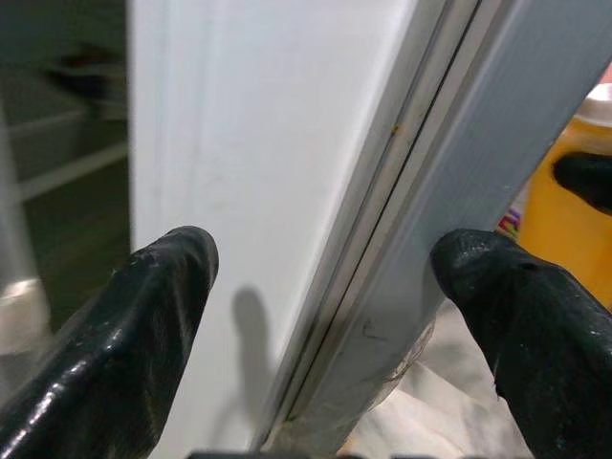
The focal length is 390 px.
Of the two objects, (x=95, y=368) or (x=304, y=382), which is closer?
(x=95, y=368)

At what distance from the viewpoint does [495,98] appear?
8.4 cm

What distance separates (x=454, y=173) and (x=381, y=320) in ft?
0.181

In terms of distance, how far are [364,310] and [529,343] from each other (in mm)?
60

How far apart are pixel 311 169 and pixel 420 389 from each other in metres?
1.008

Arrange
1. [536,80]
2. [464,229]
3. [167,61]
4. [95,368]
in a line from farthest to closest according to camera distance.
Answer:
1. [167,61]
2. [464,229]
3. [536,80]
4. [95,368]

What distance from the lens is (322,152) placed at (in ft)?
0.386

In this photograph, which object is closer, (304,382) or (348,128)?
(348,128)

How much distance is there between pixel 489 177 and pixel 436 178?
0.045 ft

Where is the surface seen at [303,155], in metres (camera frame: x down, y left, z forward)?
(-0.024, 0.001, 0.122)

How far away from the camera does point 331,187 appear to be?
0.119 m

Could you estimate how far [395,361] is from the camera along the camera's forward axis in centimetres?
14.3

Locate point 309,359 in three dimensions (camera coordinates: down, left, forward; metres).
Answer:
(0.049, -0.001, 0.148)

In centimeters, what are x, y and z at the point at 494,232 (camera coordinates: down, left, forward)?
(0.1, -4.6, 9.5)

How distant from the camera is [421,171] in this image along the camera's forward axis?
0.095 m

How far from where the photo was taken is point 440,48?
0.084 m

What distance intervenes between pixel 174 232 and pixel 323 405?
0.108 metres

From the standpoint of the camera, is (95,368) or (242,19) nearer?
(95,368)

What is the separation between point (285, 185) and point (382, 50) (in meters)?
0.055

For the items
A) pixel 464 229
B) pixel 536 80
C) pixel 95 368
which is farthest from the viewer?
pixel 464 229

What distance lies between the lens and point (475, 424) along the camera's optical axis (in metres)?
0.957

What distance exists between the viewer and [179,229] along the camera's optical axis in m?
0.098

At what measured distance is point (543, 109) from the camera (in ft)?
0.282
